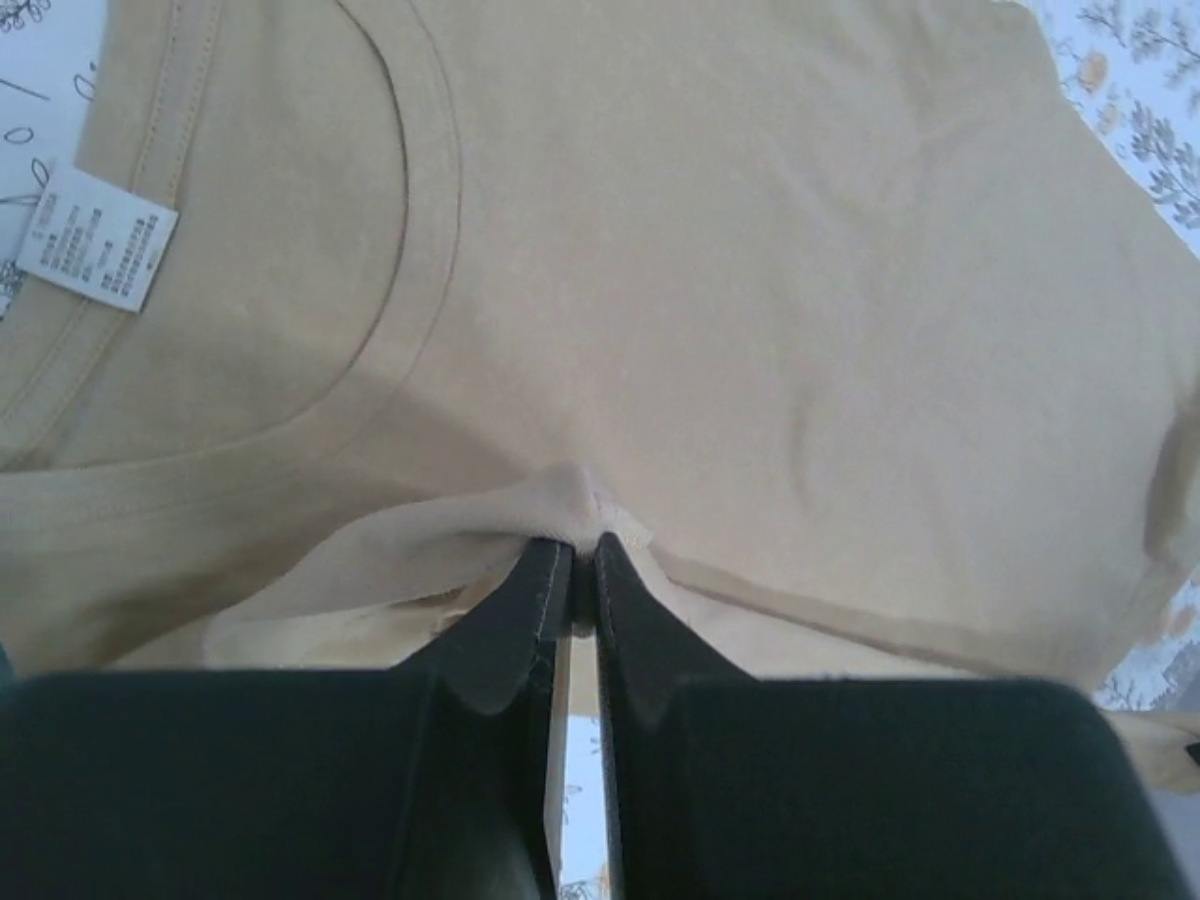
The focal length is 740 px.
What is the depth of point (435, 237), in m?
0.24
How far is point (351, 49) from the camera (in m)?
0.21
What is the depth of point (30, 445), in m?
0.21
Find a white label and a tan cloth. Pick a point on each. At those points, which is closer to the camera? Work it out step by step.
White label: pixel (98, 239), depth ≈ 20.1 cm
Tan cloth: pixel (807, 270), depth ≈ 31.0 cm
Compare the depths: 20.1 < 31.0
Answer: white label
